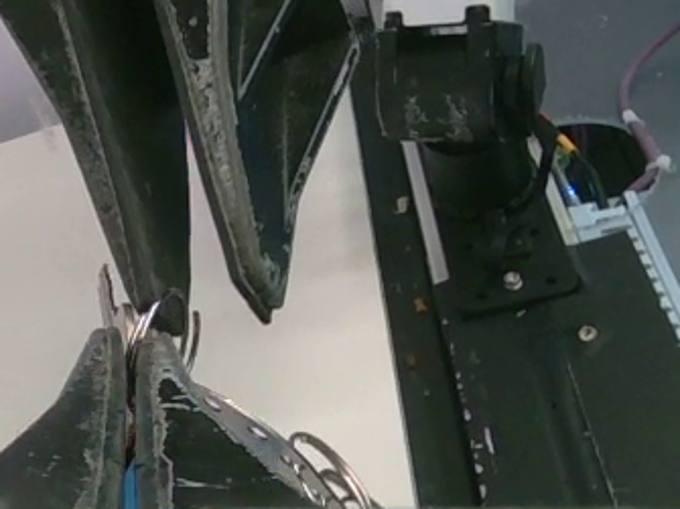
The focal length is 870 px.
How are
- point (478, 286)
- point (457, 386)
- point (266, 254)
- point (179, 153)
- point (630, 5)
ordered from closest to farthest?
point (266, 254) → point (179, 153) → point (457, 386) → point (478, 286) → point (630, 5)

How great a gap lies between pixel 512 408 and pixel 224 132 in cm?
39.4

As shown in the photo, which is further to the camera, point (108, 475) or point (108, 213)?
point (108, 213)

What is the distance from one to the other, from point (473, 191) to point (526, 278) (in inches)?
2.55

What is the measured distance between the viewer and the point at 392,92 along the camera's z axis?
0.52 metres

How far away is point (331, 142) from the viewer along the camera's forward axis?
2.323 feet

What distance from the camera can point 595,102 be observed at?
25.82 inches

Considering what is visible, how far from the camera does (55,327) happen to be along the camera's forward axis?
65.1cm

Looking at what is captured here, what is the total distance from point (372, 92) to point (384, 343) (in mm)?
252

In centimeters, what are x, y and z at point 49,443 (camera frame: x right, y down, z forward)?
(-3.1, 2.1, 9.1)

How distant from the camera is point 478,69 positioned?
0.50m

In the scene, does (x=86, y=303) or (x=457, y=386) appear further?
(x=86, y=303)

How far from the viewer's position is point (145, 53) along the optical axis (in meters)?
0.17

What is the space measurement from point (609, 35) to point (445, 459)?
36.1 centimetres

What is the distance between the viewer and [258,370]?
57.7 cm

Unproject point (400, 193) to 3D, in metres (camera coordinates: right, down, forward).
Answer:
(0.040, -0.044, 0.653)

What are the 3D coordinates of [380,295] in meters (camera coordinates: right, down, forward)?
(0.024, 0.027, 0.594)

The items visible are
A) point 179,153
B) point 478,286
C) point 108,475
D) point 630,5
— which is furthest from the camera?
point 630,5

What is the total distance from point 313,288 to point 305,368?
65 millimetres

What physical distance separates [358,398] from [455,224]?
0.449ft

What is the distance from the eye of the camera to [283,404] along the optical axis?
55.5cm

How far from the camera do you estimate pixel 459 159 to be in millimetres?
563

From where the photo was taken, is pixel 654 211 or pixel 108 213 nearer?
pixel 108 213
